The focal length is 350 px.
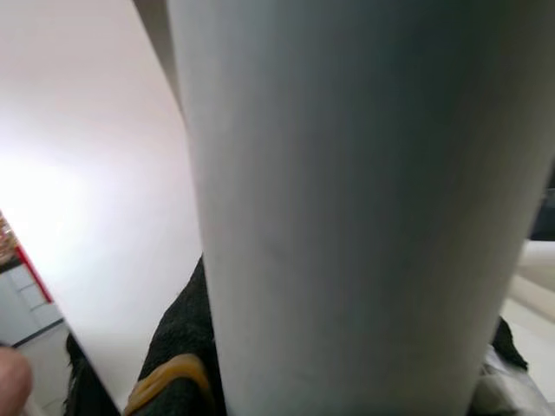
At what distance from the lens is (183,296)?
7.2cm

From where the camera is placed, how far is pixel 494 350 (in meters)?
0.07

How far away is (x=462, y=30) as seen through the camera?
42 mm

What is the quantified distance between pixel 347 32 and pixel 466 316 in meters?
0.05

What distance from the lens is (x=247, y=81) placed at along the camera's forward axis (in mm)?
50

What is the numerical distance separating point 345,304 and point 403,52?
3.7 cm

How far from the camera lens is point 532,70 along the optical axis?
45mm

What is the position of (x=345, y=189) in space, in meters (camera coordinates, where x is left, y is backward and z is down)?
(-0.010, -0.049, -0.002)

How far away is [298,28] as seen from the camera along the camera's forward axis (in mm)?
45

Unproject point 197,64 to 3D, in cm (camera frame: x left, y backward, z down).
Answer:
(1.3, -5.5, -2.2)

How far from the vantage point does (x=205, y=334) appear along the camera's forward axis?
67 millimetres

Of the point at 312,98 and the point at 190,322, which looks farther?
the point at 190,322

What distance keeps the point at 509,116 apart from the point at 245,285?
0.155 feet

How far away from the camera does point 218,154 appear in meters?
0.06

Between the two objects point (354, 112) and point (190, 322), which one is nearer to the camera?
point (354, 112)

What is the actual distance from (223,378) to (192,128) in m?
0.05

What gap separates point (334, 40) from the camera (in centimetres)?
4.4

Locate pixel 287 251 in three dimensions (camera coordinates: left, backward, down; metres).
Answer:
(-0.002, -0.054, 0.007)
